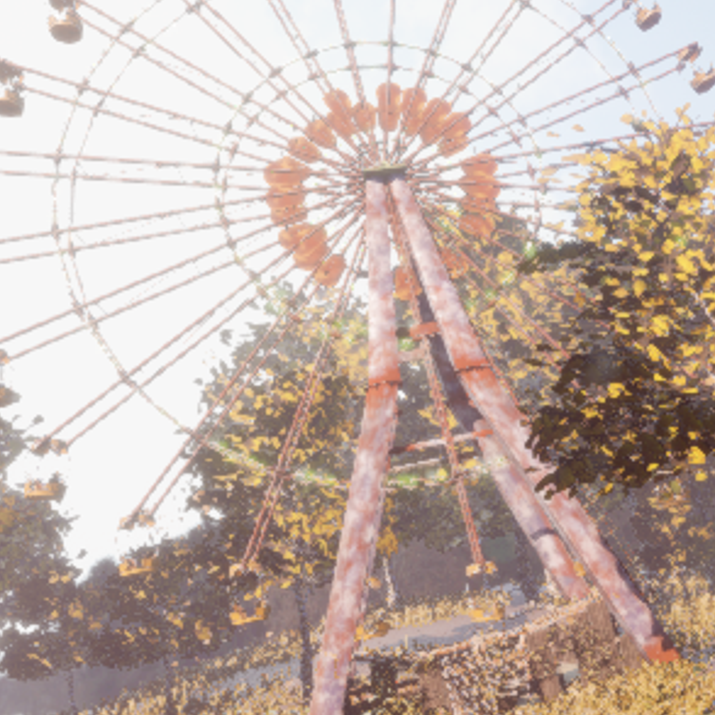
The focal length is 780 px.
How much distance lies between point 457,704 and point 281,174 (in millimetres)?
27828

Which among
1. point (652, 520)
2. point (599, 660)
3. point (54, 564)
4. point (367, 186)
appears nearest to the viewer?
point (599, 660)

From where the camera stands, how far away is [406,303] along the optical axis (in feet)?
239

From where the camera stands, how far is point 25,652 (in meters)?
61.7

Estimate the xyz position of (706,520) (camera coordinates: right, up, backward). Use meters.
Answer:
(25.42, -11.88, -52.81)

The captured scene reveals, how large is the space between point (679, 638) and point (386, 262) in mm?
24176

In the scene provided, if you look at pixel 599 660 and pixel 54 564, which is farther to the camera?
pixel 54 564

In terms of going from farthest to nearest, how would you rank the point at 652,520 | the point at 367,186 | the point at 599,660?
the point at 652,520
the point at 367,186
the point at 599,660

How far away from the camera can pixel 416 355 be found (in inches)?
1680

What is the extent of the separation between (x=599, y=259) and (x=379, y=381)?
12.5 m

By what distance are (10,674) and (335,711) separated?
3737cm

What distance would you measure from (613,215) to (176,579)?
133 feet

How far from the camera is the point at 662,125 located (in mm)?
24974

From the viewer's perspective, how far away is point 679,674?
28153mm

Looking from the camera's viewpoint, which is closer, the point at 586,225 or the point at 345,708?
the point at 586,225

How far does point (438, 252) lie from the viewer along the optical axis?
129 feet

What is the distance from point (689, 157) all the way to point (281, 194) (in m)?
23.7

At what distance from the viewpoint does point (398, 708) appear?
33.6m

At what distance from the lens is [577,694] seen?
31863 millimetres

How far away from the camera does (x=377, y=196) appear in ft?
134

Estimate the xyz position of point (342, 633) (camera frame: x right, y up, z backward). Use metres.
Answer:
(-0.30, -11.23, -32.33)

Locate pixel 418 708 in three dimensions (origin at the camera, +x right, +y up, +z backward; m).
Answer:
(2.79, -14.67, -32.54)

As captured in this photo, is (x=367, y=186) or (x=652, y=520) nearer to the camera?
(x=367, y=186)
